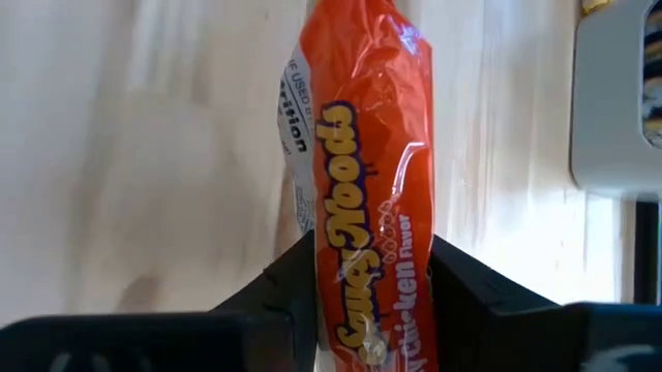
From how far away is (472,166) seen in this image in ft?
0.879

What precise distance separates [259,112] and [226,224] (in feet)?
0.220

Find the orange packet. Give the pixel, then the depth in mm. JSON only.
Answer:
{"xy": [361, 177], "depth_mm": 79}

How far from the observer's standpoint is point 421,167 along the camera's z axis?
82 mm

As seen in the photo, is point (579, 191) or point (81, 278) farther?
point (579, 191)

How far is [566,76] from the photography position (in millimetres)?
327

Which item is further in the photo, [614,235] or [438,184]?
[614,235]

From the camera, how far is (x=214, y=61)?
7.30 inches

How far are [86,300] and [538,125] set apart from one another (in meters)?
0.355

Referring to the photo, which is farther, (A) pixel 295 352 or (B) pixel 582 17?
(B) pixel 582 17

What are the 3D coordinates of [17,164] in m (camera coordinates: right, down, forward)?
(-0.141, -0.010, 0.147)

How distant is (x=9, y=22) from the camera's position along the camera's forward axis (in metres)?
0.148

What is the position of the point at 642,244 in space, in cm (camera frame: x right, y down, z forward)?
(33.7, 6.4, 36.7)

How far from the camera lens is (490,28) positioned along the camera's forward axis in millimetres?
284

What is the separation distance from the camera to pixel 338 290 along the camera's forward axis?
0.080 meters

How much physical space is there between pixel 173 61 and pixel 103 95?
0.123ft

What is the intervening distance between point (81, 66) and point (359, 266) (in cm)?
16.8

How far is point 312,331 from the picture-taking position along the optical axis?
82 mm
